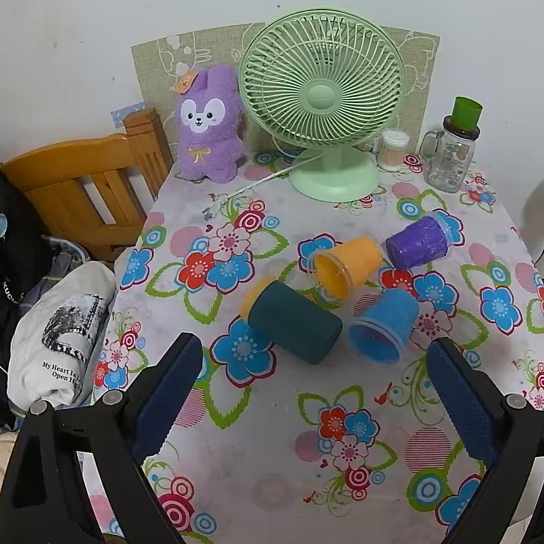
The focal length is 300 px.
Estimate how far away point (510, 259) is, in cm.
44.5
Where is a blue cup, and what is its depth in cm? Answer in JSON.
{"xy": [370, 338], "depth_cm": 36.0}
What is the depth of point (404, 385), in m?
0.323
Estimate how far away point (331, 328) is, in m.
0.321
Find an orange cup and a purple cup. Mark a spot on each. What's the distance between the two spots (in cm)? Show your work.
Orange cup: at (343, 268), depth ≈ 34.5 cm
Purple cup: at (421, 242), depth ≈ 39.3 cm
Difference in the image plane ≈ 11.9 cm
Depth difference = 39.3 - 34.5 = 4.8 cm
Distance = sqrt(difference in the image plane^2 + depth difference^2) = sqrt(11.9^2 + 4.8^2) = 12.8 cm
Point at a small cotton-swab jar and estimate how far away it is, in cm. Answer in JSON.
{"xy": [394, 142], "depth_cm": 53.8}
